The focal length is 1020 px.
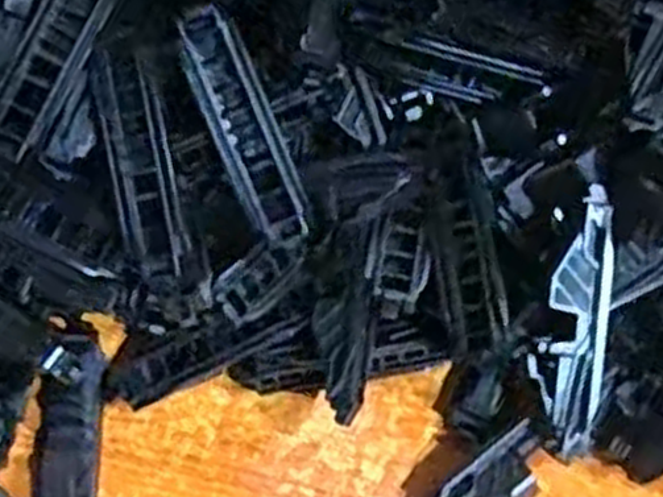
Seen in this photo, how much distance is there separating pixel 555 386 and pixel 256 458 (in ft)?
0.34

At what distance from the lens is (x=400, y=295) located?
0.32m

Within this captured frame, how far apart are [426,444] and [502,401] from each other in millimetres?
30

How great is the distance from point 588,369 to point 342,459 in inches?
3.50

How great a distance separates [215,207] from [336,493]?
10.2 centimetres

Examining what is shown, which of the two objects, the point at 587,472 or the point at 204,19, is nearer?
the point at 204,19

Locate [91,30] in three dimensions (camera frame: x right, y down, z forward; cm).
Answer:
(-7.2, -6.5, 30.3)

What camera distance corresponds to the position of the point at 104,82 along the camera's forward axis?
0.996ft

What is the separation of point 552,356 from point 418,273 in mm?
49

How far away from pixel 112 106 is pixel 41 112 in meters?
0.02

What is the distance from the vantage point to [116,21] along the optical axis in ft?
0.99

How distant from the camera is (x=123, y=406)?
34.5cm

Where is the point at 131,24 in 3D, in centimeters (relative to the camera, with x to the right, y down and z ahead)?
(-6.0, -6.7, 30.3)

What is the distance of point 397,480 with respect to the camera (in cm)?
33.9

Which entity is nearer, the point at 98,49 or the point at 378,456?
the point at 98,49

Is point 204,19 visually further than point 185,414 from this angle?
No

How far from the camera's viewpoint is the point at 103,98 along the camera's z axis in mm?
303

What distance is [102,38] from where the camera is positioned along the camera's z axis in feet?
0.99

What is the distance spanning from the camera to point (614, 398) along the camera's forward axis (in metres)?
0.33

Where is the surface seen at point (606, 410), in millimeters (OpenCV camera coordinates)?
(89, 53, 330)

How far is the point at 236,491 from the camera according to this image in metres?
0.34
